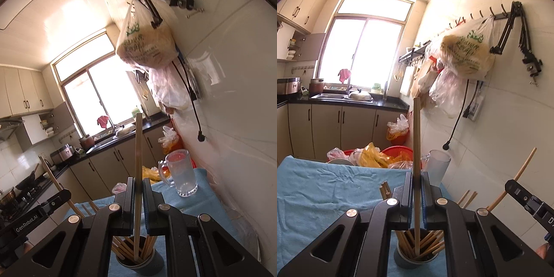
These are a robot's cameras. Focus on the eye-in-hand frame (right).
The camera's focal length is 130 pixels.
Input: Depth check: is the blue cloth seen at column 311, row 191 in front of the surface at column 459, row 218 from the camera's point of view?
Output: Nope.
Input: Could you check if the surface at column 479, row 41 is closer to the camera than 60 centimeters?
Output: Yep.
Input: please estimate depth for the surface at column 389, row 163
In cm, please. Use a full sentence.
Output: From the lens, the surface at column 389, row 163 is about 84.6 centimeters away.
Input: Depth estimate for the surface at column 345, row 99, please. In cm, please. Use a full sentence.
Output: The estimated depth of the surface at column 345, row 99 from the camera is 124.1 centimeters.
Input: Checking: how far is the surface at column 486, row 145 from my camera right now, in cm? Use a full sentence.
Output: The distance from the camera to the surface at column 486, row 145 is 47.3 centimeters.
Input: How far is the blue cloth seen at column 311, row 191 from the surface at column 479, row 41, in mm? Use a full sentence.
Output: The distance from the blue cloth seen at column 311, row 191 to the surface at column 479, row 41 is 783 millimeters.
